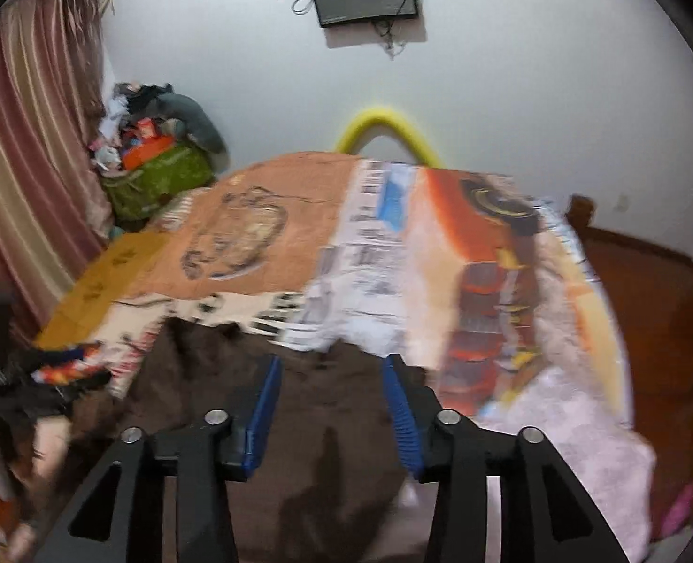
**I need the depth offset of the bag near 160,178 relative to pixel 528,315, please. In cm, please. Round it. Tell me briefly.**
Estimated 86 cm.

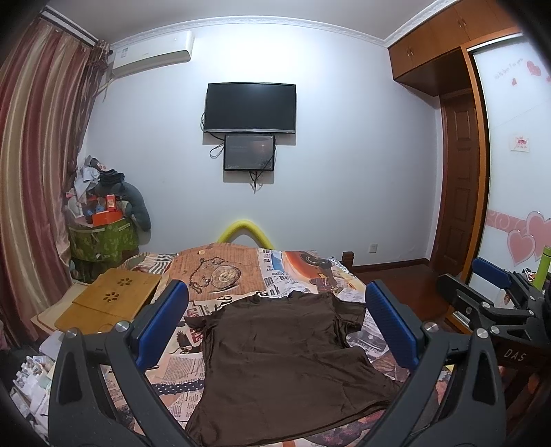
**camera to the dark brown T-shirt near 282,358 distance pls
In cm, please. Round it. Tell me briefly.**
Approximately 36 cm.

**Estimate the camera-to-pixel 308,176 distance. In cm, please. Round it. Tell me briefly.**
172 cm, roughly.

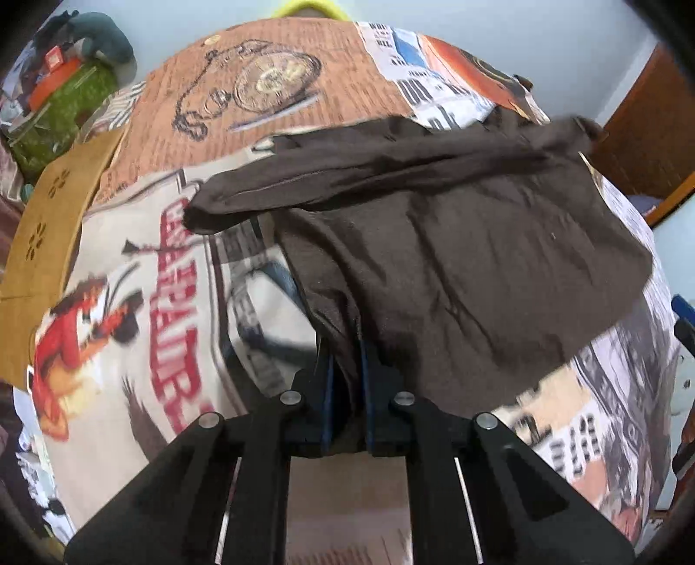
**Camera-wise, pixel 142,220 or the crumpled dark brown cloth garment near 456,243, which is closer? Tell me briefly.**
The crumpled dark brown cloth garment near 456,243.

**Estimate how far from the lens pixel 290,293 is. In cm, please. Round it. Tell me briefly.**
14 cm.

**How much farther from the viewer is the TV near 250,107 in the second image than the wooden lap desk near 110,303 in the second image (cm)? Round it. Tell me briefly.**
Looks like 88 cm.

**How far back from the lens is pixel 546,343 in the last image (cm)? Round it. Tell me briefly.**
Close to 13 cm.

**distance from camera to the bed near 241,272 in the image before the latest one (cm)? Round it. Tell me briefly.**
Close to 86 cm.

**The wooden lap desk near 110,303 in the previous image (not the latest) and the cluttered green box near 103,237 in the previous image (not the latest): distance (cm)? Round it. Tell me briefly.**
About 89 cm, straight-line.

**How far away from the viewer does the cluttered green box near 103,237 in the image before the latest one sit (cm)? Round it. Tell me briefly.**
About 118 cm from the camera.

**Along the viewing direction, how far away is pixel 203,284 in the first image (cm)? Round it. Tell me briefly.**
46 cm from the camera.

